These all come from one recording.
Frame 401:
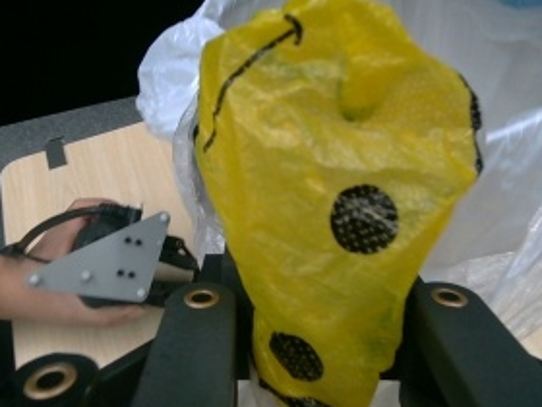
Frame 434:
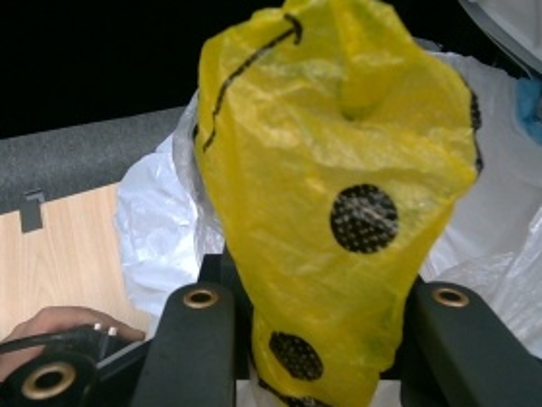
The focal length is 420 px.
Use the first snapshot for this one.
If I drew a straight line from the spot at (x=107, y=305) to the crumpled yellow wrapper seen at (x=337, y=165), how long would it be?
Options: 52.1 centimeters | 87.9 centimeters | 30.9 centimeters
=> 30.9 centimeters
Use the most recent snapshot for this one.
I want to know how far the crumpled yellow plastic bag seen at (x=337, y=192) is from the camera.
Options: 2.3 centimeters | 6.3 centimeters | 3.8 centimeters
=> 6.3 centimeters
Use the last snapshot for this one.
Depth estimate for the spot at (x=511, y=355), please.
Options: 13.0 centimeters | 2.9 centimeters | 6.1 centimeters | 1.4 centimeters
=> 6.1 centimeters
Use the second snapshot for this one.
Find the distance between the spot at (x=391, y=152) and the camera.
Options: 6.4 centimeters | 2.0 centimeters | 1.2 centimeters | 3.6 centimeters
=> 6.4 centimeters
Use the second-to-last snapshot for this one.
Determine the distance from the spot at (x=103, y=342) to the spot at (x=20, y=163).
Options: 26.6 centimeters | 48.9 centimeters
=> 26.6 centimeters
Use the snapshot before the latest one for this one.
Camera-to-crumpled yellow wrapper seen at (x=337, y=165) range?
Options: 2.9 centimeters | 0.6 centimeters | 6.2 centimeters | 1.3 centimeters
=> 6.2 centimeters
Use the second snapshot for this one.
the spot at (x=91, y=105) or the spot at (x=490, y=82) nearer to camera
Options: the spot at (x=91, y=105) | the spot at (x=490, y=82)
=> the spot at (x=490, y=82)
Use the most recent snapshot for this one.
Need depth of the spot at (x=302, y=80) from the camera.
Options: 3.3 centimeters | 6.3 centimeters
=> 6.3 centimeters
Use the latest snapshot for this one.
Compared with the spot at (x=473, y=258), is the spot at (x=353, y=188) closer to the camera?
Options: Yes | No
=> Yes
